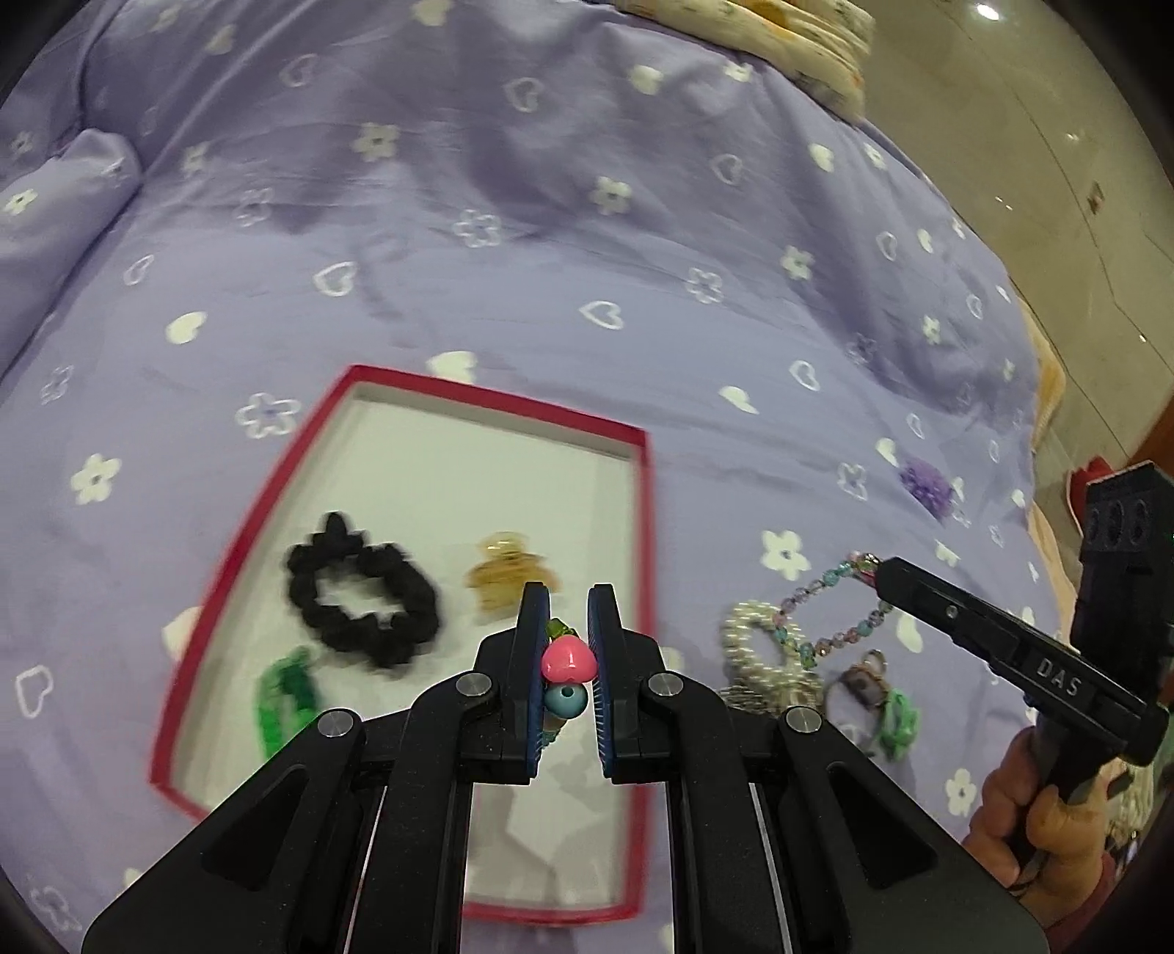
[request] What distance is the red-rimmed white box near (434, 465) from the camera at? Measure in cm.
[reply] Roughly 28.0 cm.
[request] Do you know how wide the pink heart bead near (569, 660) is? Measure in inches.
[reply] The pink heart bead near (569, 660): about 0.4 in.
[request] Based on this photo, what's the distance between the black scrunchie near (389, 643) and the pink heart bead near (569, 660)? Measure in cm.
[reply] It comes to 13.2 cm.
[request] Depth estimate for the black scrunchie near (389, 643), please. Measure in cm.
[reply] 18.6 cm from the camera.
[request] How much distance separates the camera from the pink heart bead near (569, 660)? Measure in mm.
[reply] 88 mm, roughly.
